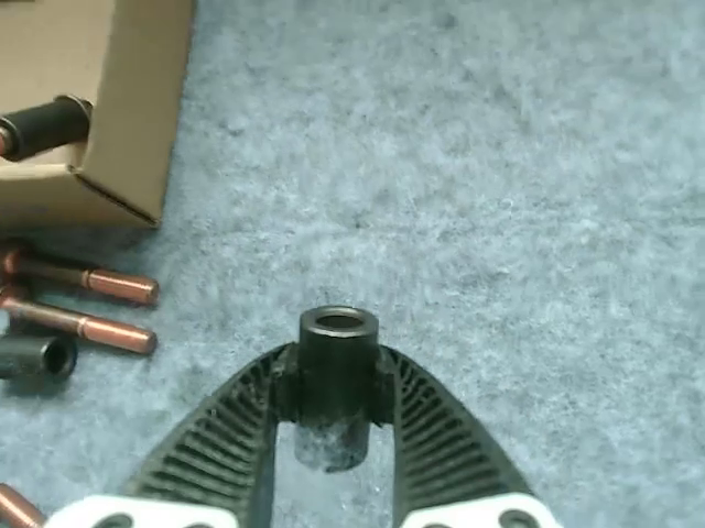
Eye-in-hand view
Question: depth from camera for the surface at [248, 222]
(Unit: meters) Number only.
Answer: 0.204

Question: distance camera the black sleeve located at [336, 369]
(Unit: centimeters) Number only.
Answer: 10.8

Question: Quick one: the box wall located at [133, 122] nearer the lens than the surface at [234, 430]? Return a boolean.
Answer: False

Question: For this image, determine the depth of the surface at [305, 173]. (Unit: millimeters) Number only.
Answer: 205

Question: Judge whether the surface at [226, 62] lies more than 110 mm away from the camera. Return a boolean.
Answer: True

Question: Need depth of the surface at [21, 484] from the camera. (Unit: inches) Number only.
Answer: 7.6

